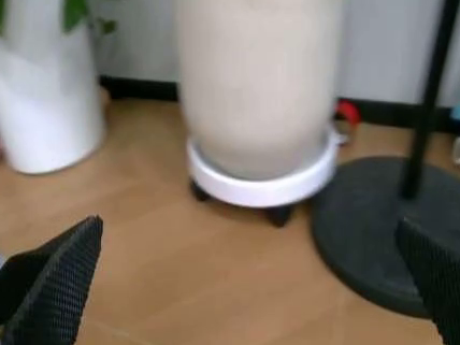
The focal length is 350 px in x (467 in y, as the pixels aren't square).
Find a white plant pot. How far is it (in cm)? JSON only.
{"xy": [259, 23], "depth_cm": 65.3}
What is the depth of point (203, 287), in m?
0.78
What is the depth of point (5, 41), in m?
0.96
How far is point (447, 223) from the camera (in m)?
0.76
